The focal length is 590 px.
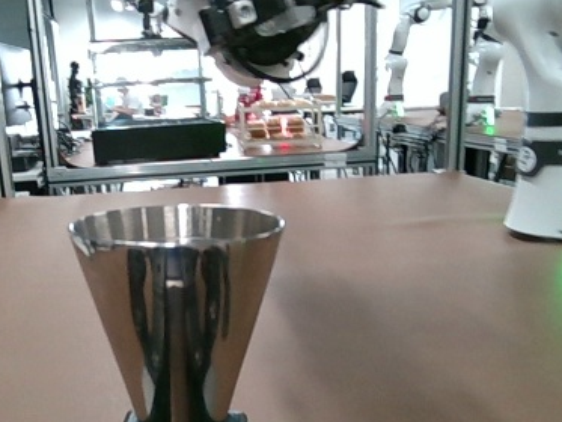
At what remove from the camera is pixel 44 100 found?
6.430 ft

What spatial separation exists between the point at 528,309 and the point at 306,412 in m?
0.317

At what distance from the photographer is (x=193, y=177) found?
2031mm

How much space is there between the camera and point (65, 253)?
2.934ft

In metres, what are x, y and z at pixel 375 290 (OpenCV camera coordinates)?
(0.112, 0.095, 0.710)

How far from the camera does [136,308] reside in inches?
4.55

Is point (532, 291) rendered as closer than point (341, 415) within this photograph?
No

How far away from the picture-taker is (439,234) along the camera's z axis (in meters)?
0.963

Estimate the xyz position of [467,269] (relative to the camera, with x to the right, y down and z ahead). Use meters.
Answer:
(0.241, 0.077, 0.783)

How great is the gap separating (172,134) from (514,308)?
1.645 metres

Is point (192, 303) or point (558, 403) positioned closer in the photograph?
point (192, 303)

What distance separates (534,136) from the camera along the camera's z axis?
2.951ft

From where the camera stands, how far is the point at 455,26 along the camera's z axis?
4.988 ft

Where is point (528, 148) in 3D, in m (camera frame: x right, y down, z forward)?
(0.363, -0.091, 0.910)

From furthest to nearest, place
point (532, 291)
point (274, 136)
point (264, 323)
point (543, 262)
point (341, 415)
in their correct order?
point (274, 136)
point (543, 262)
point (532, 291)
point (264, 323)
point (341, 415)

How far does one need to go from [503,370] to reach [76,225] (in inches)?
18.20

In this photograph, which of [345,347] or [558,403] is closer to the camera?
[558,403]

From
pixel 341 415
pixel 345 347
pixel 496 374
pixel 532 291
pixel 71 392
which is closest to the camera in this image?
pixel 341 415

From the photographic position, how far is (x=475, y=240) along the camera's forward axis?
3.038ft

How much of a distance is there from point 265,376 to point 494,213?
0.732 m

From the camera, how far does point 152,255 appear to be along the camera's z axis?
0.365 feet

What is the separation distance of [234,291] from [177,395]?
0.028m

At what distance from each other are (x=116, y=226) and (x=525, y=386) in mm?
434
